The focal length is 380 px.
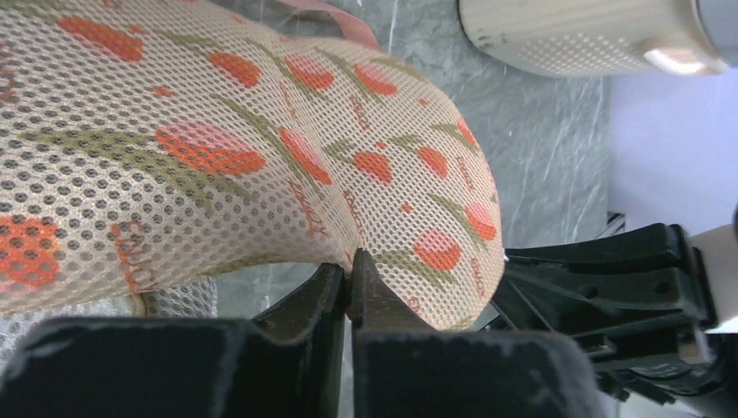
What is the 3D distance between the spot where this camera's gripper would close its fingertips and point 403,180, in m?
0.059

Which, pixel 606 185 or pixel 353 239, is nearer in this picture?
pixel 353 239

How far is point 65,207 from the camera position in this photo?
0.099 meters

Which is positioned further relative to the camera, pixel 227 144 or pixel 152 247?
pixel 227 144

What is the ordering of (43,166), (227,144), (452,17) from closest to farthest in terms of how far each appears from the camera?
(43,166), (227,144), (452,17)

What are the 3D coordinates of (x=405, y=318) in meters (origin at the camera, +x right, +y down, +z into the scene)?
(0.008, 0.023, 0.080)

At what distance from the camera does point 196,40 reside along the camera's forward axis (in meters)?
0.151

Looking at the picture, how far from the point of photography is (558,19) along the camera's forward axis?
0.890ft

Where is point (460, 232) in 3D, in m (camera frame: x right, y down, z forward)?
(0.049, 0.011, 0.198)

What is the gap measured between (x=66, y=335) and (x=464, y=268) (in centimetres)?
17.3

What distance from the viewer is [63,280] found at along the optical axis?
9.7cm

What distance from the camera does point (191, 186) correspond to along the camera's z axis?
0.117 meters

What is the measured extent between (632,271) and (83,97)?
0.873ft

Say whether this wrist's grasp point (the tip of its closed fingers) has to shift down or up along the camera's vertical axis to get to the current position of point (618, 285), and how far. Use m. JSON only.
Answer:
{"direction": "down", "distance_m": 0.023}

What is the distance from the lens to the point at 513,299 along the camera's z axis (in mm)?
247

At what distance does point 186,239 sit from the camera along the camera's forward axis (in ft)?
0.380

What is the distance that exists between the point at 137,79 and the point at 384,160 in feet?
0.363

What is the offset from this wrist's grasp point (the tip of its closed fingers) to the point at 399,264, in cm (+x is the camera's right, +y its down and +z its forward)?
(2.0, 0.6, 1.9)

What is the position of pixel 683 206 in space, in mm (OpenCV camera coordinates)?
(487, -7, 573)

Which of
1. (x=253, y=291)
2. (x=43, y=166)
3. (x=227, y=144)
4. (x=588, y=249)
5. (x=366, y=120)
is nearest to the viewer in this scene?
(x=43, y=166)

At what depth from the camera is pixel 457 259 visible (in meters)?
0.187

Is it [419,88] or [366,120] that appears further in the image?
[419,88]

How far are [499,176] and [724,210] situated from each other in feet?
1.282

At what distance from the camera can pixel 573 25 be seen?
270 mm

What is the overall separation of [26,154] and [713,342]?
32.1 centimetres

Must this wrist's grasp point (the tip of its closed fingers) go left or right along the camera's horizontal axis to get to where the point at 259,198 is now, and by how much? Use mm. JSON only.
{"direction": "left", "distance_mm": 31}

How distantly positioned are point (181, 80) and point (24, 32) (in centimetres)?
4.4
